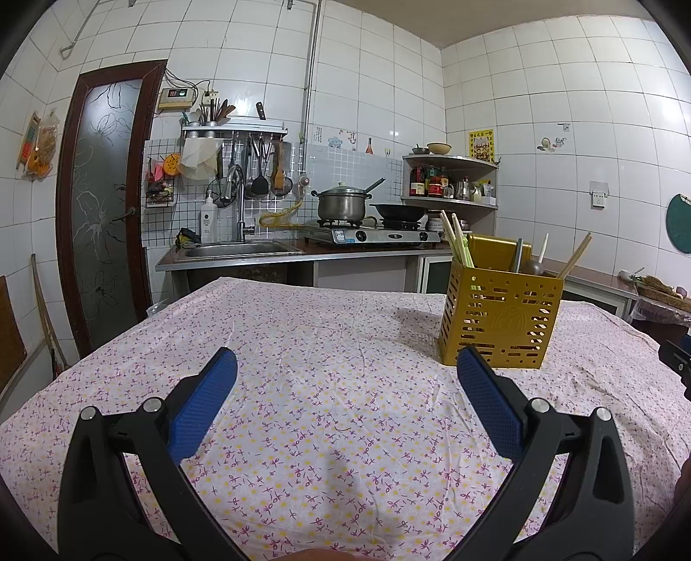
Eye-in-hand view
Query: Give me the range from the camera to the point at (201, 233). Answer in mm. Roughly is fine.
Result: Its depth is about 1256 mm.
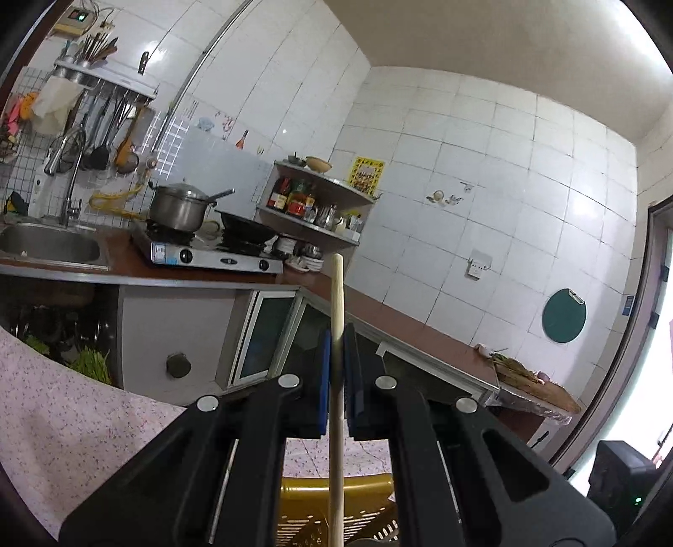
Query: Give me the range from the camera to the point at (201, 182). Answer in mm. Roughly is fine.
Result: Its depth is about 1238 mm.
